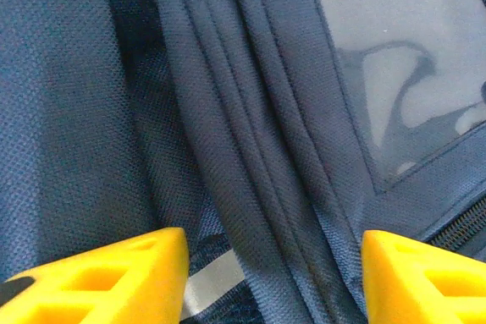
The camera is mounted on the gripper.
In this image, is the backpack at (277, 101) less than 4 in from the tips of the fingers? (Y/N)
Y.

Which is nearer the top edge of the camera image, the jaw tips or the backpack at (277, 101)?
The backpack at (277, 101).

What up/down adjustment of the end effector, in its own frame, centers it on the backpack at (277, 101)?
Up by 1.3 in.

